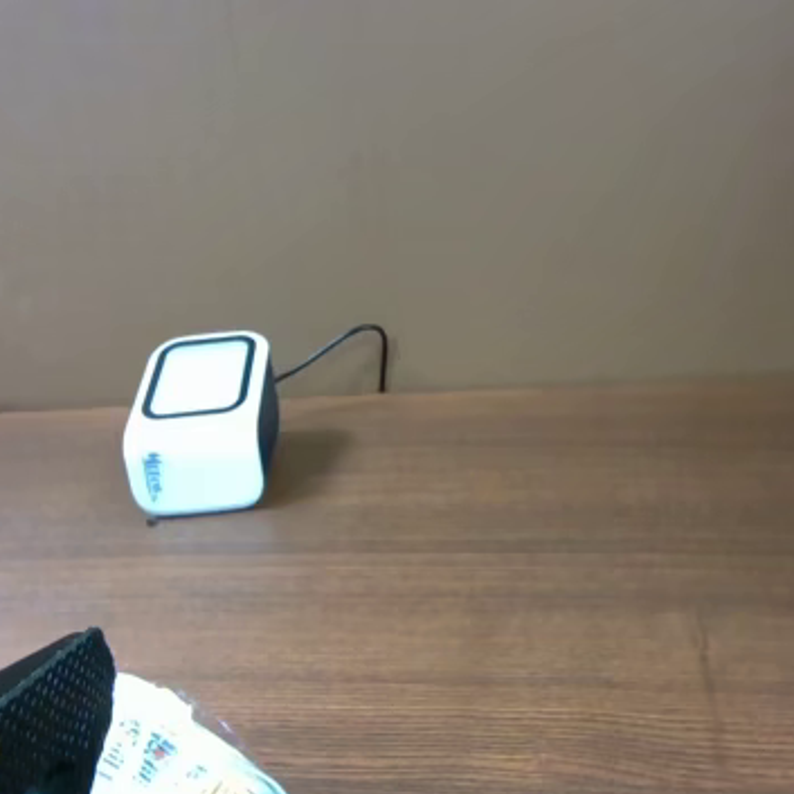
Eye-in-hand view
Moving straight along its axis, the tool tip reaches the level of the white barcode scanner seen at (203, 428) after 34.9 centimetres.
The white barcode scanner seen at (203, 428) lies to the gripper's left.
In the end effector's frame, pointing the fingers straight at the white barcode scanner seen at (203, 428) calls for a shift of 17.1 centimetres to the left and 14.0 centimetres down.
